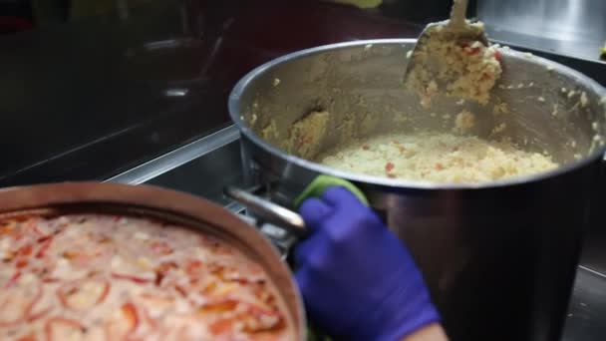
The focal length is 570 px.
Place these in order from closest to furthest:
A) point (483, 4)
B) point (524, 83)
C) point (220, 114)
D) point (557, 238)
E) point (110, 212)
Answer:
point (110, 212)
point (557, 238)
point (524, 83)
point (220, 114)
point (483, 4)

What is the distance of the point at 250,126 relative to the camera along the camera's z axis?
92cm

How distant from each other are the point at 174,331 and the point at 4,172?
22.3 inches

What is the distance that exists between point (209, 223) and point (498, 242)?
13.4 inches

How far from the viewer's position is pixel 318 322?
609mm

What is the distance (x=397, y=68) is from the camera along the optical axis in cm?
109

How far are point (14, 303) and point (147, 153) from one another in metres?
0.61

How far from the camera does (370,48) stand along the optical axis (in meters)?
1.06

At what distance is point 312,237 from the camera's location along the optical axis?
1.93ft

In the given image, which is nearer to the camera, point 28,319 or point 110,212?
point 28,319

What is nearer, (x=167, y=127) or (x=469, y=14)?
(x=167, y=127)

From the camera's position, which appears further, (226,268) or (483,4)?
(483,4)

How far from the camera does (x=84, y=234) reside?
1.87ft

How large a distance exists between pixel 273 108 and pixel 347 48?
7.3 inches

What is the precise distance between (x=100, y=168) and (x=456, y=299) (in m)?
0.65

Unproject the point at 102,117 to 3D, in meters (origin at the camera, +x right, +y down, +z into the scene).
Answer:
(-0.35, -0.09, 1.01)

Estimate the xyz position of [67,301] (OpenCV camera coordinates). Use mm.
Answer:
(-207, 115, 505)

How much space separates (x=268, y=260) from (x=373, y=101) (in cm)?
71

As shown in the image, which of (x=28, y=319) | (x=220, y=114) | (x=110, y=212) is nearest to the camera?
(x=28, y=319)

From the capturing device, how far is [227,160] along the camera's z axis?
1186mm

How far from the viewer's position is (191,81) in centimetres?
115

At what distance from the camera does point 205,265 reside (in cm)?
53

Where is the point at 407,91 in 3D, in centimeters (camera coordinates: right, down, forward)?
(21, -16, 114)
